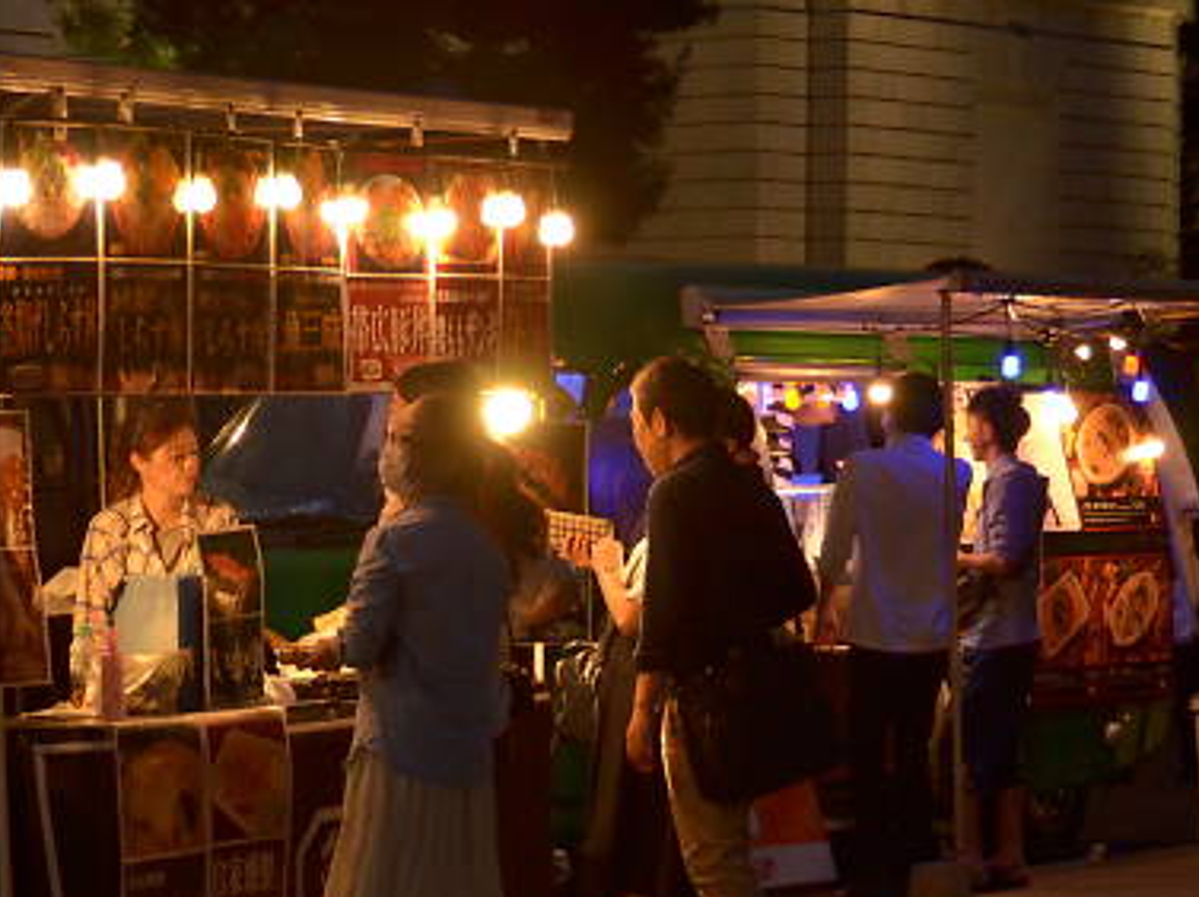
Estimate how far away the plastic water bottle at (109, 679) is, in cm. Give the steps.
Endpoints: (115, 628), (109, 718)
Actual size ~ 26.4 cm
Size in pixels = sqrt((115 - 109)**2 + (718 - 628)**2) = 90 px
Focal length ~ 3190 px
Distance from the camera = focal length * actual size / size in pixels = 3190 * 26.4 / 90 = 935.7 cm
